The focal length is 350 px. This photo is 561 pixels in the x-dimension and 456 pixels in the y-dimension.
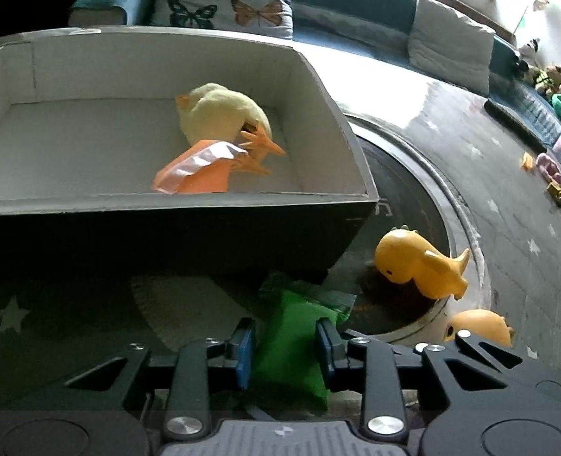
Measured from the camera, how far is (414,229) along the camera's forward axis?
0.281 metres

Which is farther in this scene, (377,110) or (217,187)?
(377,110)

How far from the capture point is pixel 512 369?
128 millimetres

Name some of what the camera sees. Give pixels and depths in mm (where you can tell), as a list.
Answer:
- dark box (144, 233): 151 mm
- yellow dinosaur toy (422, 263): 216 mm
- green packet (306, 302): 157 mm
- orange packet (195, 173): 157 mm
- orange round toy (480, 326)
- yellow plush duck (223, 112): 217 mm

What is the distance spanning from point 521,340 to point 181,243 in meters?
0.276

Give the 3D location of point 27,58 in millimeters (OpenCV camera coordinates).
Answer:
(-217, -148, 209)

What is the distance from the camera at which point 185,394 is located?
0.229 ft

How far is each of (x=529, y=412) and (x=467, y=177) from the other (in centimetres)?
36.9

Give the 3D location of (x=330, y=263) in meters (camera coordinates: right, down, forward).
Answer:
(0.032, 0.023, 0.219)

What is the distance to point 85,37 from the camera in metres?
0.220

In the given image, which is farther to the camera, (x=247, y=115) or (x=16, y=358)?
(x=247, y=115)

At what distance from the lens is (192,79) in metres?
0.282

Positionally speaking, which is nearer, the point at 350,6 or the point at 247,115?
the point at 247,115

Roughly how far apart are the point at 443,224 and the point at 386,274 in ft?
0.369

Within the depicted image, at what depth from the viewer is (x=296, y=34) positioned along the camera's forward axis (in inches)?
55.67

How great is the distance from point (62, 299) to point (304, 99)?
0.226 metres

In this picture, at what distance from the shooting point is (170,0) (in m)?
1.148

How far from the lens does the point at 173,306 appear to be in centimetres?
18.4
